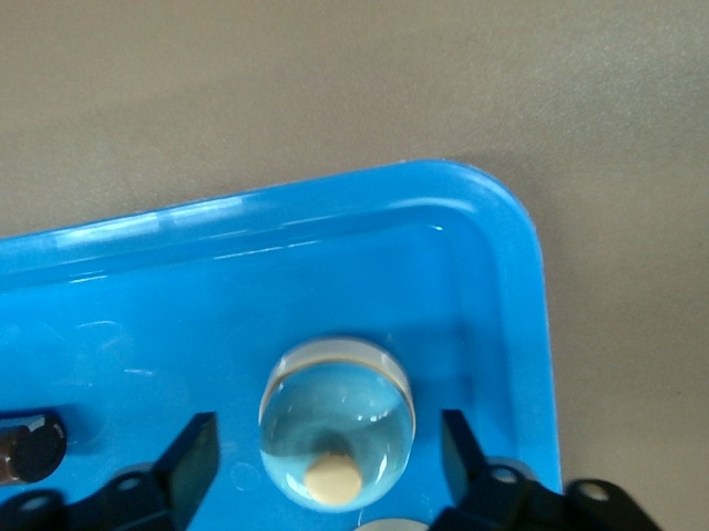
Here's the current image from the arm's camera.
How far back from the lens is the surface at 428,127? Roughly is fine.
Approx. 16 cm.

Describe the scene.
A blue plastic tray with rounded corners sits on a plain brownish-beige surface. On it are a clear, rounded object with a pale rim and a cream-coloured disc, and a small dark brown item with a black end at the left. Two black gripper fingers reach in from the bottom edge.

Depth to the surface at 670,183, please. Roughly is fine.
Approx. 15 cm.

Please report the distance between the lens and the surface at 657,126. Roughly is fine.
Approx. 15 cm.

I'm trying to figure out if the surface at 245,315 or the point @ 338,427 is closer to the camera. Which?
The point @ 338,427.

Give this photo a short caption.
Gripper over a clear object on a blue tray

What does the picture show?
It shows a robot-style gripper's black fingers around a clear, rounded object on a shiny blue tray, with a small dark item off to the left.

